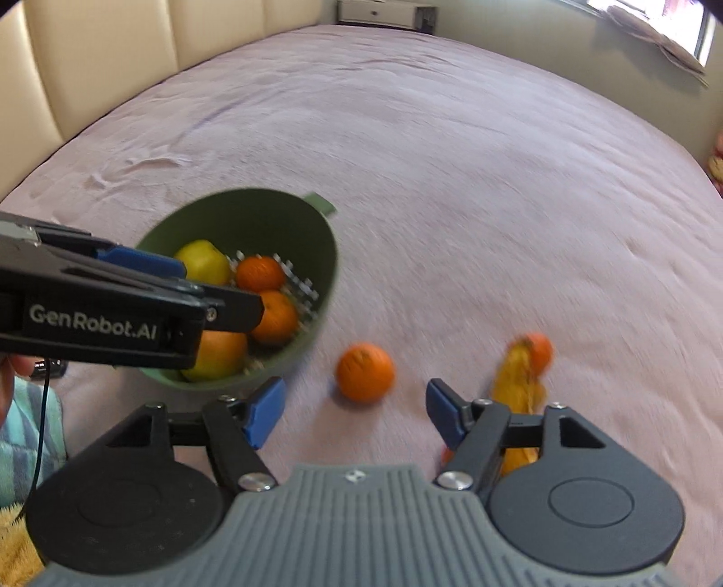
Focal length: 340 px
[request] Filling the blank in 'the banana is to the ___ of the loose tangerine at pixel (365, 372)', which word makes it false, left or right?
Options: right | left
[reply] left
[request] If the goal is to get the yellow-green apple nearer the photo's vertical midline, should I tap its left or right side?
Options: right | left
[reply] left
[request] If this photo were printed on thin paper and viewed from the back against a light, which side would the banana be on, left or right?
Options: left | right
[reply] left
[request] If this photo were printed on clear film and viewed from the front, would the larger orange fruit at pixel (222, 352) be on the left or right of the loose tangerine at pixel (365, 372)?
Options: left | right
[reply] left
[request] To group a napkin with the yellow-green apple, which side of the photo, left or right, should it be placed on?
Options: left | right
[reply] left
